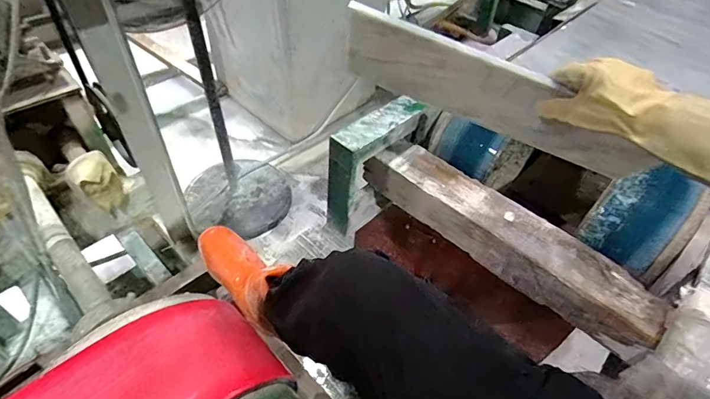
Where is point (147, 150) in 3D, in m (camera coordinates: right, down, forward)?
(-0.377, -0.089, 0.734)

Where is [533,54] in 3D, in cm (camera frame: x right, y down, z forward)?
(45.0, -36.6, 103.3)

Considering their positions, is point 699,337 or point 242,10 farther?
point 242,10

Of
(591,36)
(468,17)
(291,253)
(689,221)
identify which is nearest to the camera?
(689,221)

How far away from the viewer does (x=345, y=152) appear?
28.22 inches

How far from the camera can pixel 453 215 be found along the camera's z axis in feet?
2.436

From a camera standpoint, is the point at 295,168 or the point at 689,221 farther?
the point at 295,168

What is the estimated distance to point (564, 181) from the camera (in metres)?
1.352

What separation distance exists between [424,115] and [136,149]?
55.2 cm

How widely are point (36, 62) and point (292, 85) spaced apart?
37.18 inches

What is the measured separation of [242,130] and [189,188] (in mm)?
414

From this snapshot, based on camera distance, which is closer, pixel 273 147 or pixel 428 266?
pixel 428 266

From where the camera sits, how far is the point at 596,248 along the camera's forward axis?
0.690m

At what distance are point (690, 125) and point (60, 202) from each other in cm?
104.5

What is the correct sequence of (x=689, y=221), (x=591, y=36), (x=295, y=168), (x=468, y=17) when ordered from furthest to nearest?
(x=468, y=17) → (x=295, y=168) → (x=591, y=36) → (x=689, y=221)

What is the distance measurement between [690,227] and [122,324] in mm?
794

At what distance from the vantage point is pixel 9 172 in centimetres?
55.6

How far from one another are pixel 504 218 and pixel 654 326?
26.4 centimetres

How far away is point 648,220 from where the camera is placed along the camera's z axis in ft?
2.136

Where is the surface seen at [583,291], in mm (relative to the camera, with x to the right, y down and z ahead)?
(357, 145, 634)

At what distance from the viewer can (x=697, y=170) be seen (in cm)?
40.1

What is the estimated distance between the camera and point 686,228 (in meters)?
0.624

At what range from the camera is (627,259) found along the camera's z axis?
664mm
